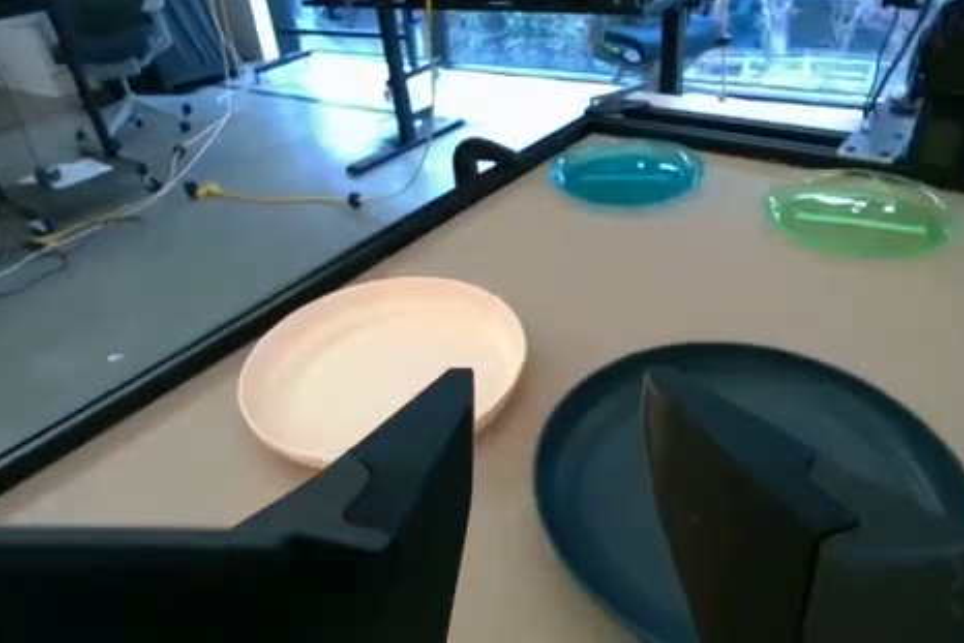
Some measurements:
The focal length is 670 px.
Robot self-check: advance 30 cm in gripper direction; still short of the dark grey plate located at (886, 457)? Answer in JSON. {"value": false}
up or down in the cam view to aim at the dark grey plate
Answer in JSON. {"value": "down"}
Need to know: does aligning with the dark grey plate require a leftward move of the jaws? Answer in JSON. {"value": false}
